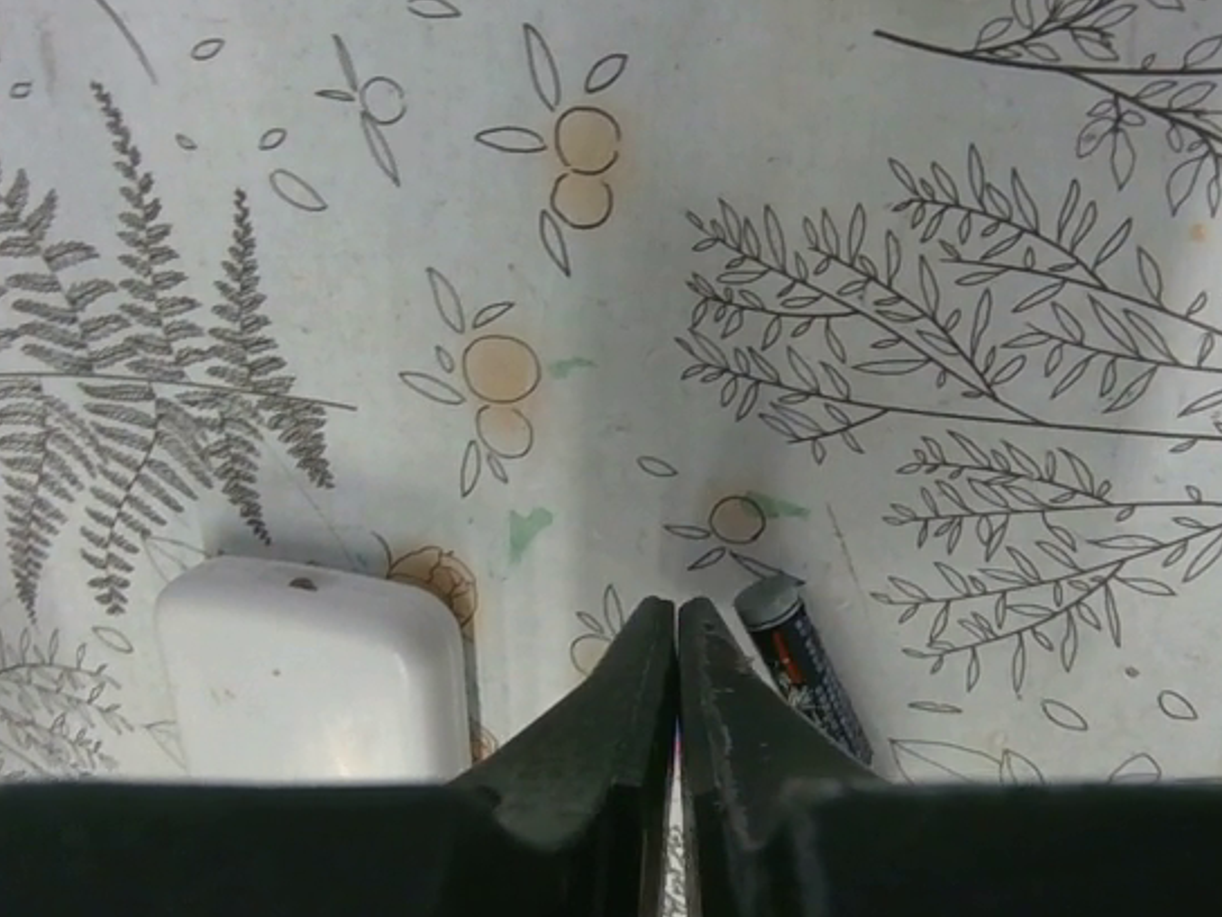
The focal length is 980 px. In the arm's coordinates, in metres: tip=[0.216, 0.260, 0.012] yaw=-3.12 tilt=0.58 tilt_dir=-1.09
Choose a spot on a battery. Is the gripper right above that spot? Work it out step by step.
Battery: pixel (787, 637)
Spot straight below the gripper: (689, 599)
Offset right in the image ≈ 0.017 m
Offset up in the image ≈ -0.002 m
Image right, in the arm's axes = (cos(yaw), sin(yaw)) = (cos(-3.12), sin(-3.12)) = (-1.000, -0.022)
Image up, in the arm's axes = (-sin(yaw), cos(yaw)) = (0.022, -1.000)
Move = offset right · image right + offset up · image up = 0.017 · (-1.000, -0.022) + (-0.002) · (0.022, -1.000) = (-0.017, 0.002) m
New position = tip + move = (0.216, 0.260) + (-0.017, 0.002) = (0.199, 0.262) m
Distance to move = √((-0.017)² + 0.002²) = 0.017 m
Lined up (within 0.02 m)? 0.017 < 0.02, so yes
